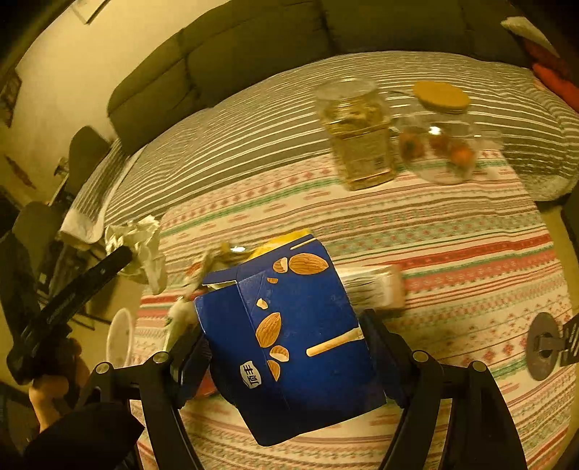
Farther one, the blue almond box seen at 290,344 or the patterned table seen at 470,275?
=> The patterned table.
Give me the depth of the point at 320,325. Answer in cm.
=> About 9.2cm.
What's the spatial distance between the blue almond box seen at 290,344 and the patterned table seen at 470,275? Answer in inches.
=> About 9.3in.
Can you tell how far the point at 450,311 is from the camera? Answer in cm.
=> About 19.2cm.
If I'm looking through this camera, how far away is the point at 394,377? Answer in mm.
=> About 63mm.
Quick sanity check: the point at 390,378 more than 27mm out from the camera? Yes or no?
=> Yes.
